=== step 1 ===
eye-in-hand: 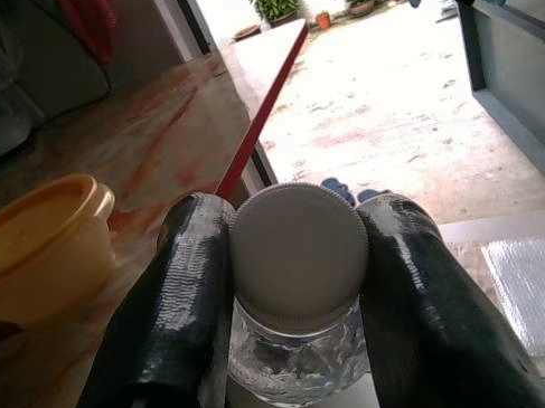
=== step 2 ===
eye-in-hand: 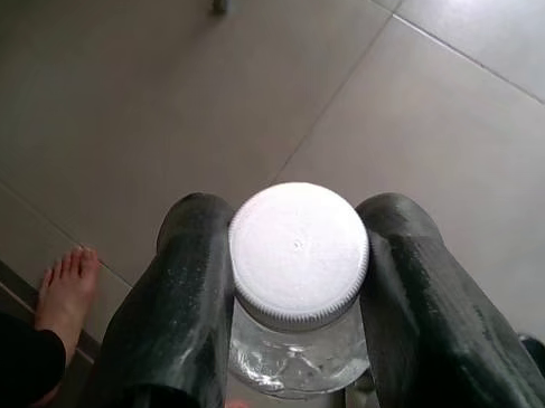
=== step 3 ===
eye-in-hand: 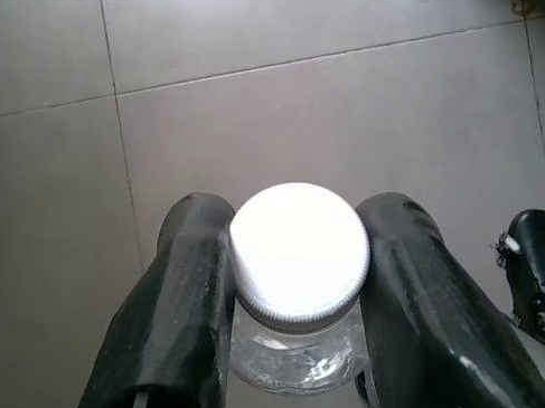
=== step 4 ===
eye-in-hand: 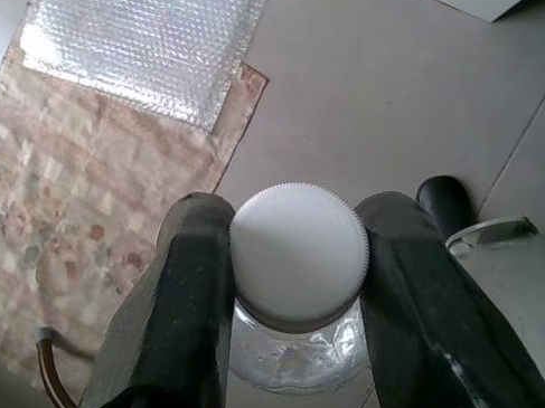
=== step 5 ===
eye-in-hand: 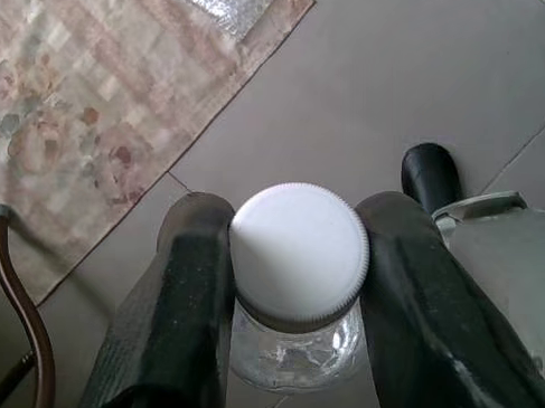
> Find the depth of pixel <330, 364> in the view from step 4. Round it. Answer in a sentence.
The picture puts pixel <330, 364> in the view from step 4 at a depth of 10cm.
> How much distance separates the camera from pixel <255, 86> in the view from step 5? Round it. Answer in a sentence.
Looking through the camera, pixel <255, 86> in the view from step 5 is about 61cm away.
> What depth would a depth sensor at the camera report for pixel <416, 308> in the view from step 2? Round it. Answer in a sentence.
Relative to the camera, pixel <416, 308> in the view from step 2 sits at a depth of 6cm.
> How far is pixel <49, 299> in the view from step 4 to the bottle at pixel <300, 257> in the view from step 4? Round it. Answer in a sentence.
Measured point to point, pixel <49, 299> in the view from step 4 and the bottle at pixel <300, 257> in the view from step 4 are 77cm apart.
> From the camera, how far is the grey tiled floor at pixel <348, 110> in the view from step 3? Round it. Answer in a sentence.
Relative to the camera, the grey tiled floor at pixel <348, 110> in the view from step 3 sits at a depth of 63cm.
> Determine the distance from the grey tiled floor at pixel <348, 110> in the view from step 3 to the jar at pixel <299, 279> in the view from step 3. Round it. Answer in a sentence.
Going straight from the grey tiled floor at pixel <348, 110> in the view from step 3 to the jar at pixel <299, 279> in the view from step 3 covers 58cm.
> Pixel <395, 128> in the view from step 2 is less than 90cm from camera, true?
yes
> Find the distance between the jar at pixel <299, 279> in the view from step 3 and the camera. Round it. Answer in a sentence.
The jar at pixel <299, 279> in the view from step 3 lies at roughly 8cm from the camera.
